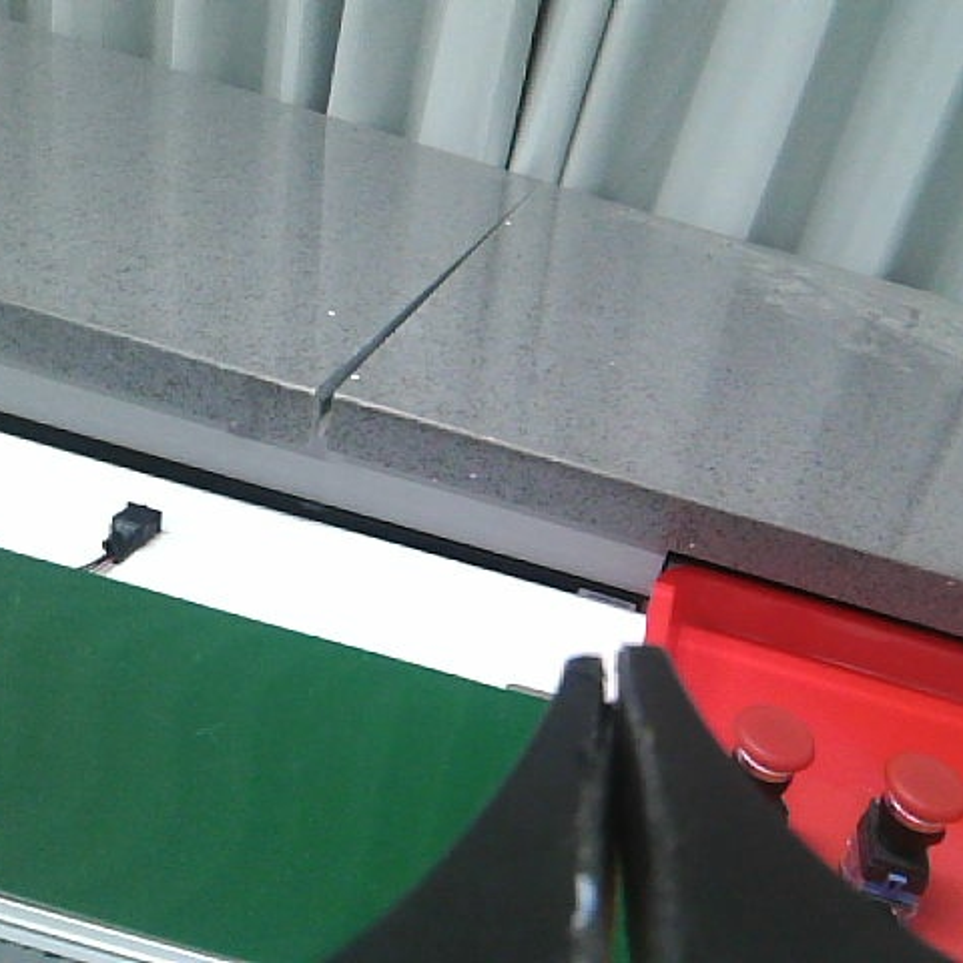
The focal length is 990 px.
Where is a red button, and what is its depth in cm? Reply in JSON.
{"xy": [777, 741], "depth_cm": 45.2}
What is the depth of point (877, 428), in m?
0.748
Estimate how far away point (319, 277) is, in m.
0.723
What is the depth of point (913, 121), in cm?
109.4
